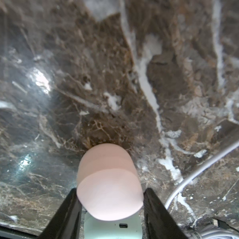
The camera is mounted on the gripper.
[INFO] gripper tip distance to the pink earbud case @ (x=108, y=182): 0.024 meters
